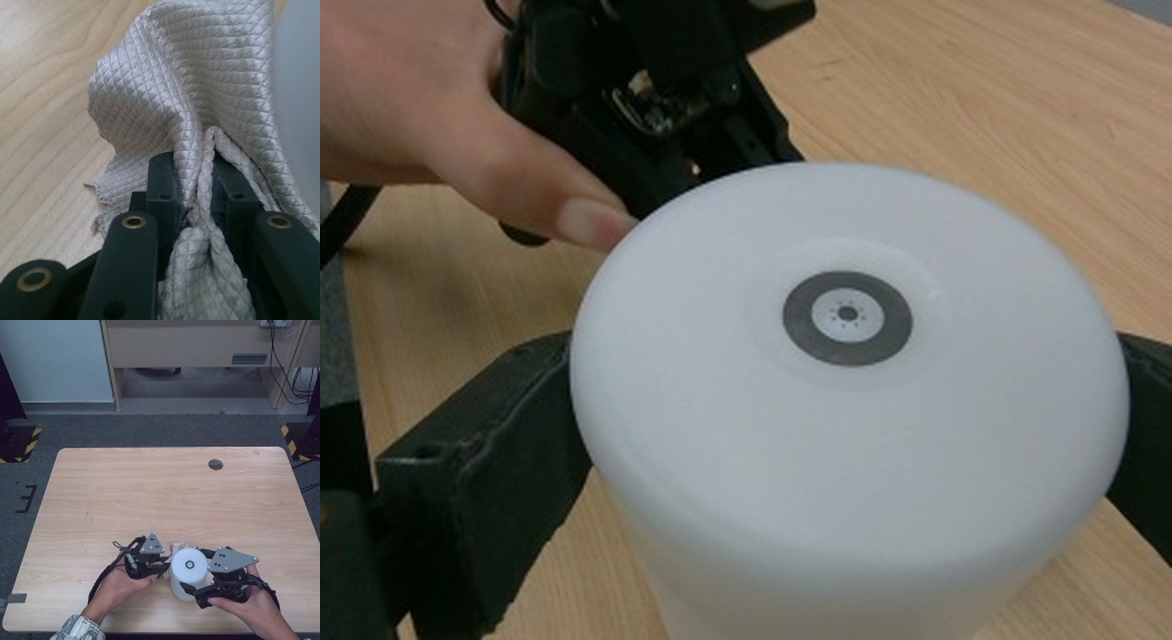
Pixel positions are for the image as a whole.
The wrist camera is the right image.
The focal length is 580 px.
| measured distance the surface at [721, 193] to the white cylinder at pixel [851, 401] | 0.041 metres. |
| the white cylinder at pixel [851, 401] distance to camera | 0.066 metres. |
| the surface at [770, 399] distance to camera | 0.066 metres. |
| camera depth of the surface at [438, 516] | 0.061 metres. |
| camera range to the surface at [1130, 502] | 0.078 metres. |
